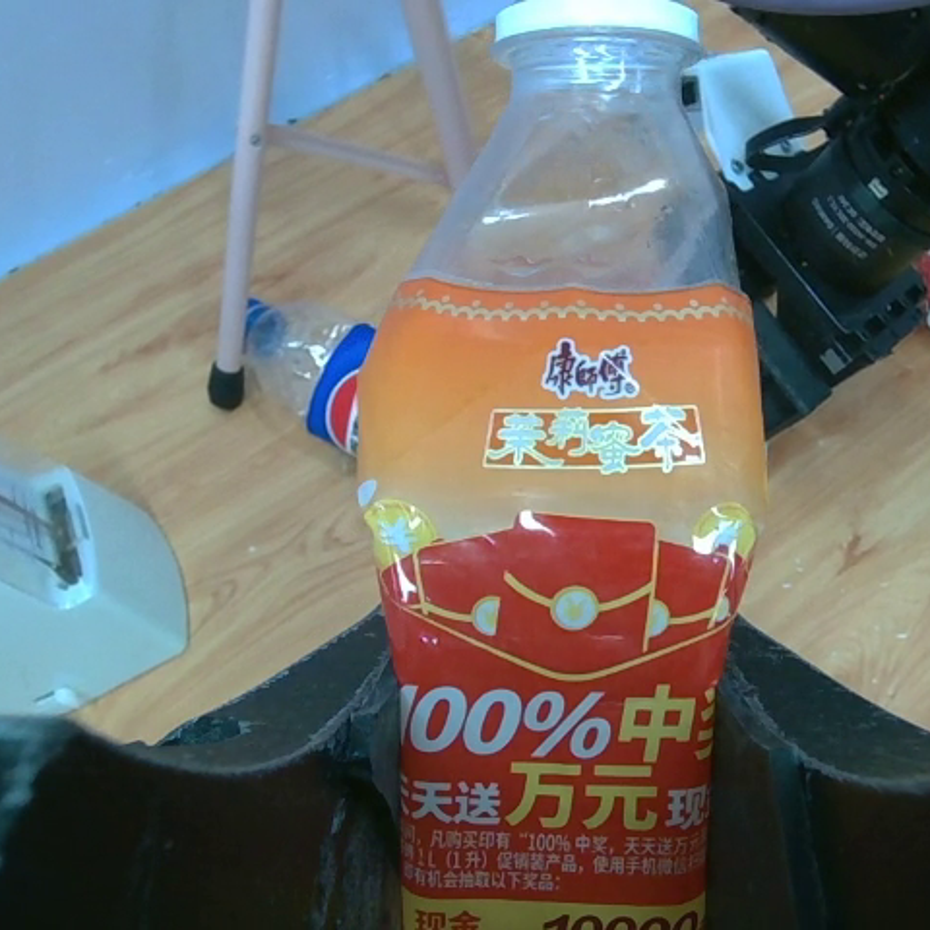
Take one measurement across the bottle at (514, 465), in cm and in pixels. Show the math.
Physical size ≈ 4.5 cm
Endpoints: (359, 465), (766, 465)
Apparent size = 766 - 359 = 407 px
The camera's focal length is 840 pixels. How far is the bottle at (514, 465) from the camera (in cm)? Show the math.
Depth = focal length × physical size / apparent size = 840 × 4.5 / 407 = 9.3 cm
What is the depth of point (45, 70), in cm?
52.5
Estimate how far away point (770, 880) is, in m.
0.070
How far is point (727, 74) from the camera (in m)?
0.346
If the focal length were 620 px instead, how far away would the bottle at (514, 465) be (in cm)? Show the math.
Depth = focal length × physical size / apparent size = 620 × 4.5 / 407 = 6.9 cm
